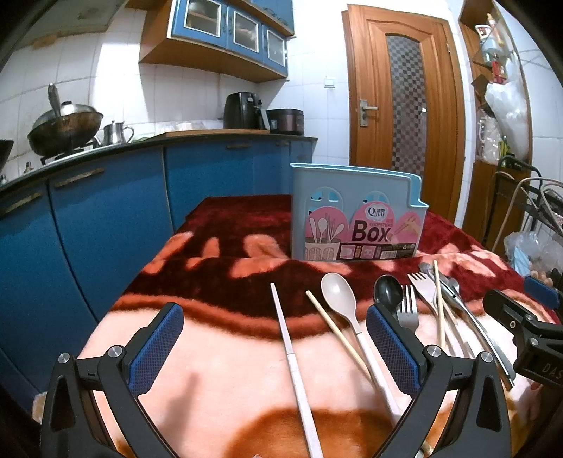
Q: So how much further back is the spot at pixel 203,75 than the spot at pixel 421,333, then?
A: 91.8 centimeters
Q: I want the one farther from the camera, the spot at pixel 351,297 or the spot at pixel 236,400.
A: The spot at pixel 351,297
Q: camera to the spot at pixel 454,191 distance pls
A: 110.6 centimeters
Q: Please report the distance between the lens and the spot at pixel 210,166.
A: 76.6 centimeters
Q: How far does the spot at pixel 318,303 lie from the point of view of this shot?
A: 18.8 centimeters
